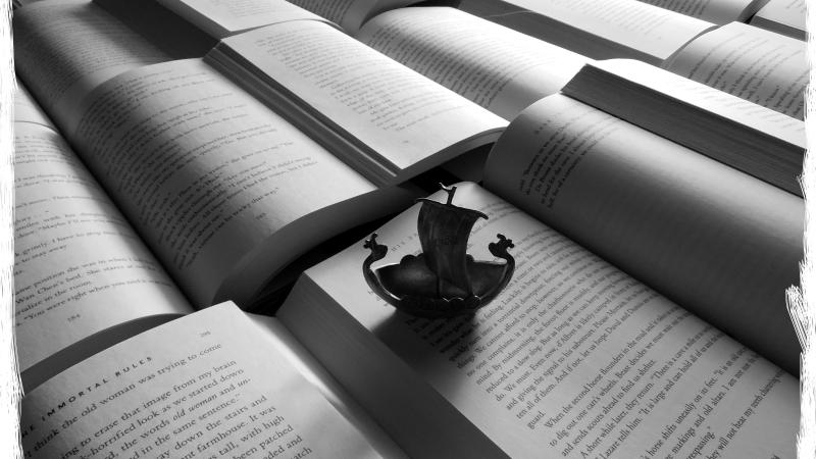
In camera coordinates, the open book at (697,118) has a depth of 51.2 cm.
